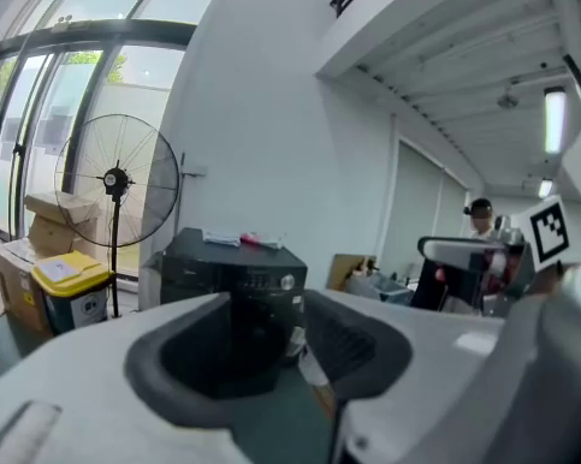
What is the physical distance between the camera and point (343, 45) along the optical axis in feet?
3.076

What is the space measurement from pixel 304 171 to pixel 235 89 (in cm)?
90.4

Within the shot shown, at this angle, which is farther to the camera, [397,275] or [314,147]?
[397,275]

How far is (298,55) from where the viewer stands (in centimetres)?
123.7

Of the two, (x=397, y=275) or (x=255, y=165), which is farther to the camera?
(x=397, y=275)

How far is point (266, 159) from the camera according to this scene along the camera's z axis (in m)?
1.360

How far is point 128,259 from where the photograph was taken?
1453 millimetres

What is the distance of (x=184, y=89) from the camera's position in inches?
37.65

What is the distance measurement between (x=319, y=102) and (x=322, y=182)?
0.754 metres

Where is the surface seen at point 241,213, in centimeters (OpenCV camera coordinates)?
(-38.5, -14.3, 138.1)

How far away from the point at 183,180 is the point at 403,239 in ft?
9.228

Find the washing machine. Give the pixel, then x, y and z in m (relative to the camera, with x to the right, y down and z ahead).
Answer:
[236,273], at (-0.205, 0.165, 0.681)

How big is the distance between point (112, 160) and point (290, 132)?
1405 mm

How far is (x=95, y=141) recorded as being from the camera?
2.368ft

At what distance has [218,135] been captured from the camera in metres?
1.160

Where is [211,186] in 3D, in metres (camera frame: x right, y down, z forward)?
(-0.589, -0.331, 1.235)

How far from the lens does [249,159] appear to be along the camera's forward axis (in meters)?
1.304

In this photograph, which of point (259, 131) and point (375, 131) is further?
point (375, 131)
